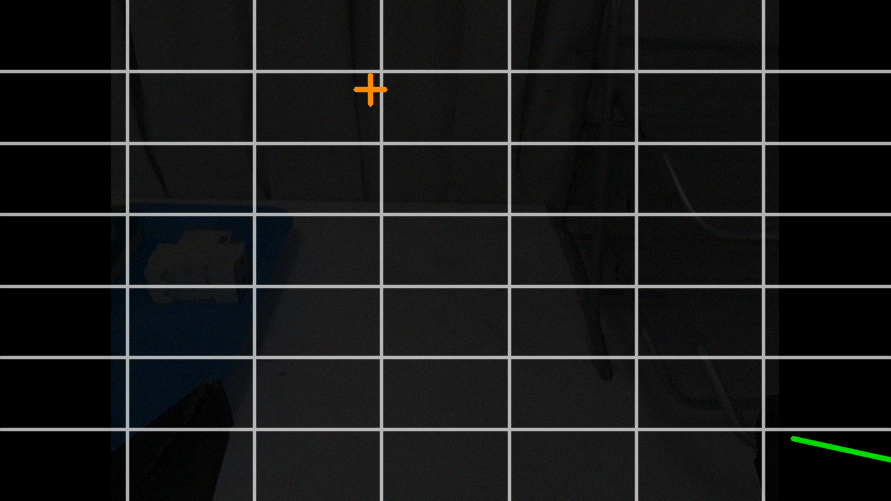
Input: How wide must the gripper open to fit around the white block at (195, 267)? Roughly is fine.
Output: ~9 centimeters.
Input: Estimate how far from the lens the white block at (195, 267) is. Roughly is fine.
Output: ~56 centimeters.
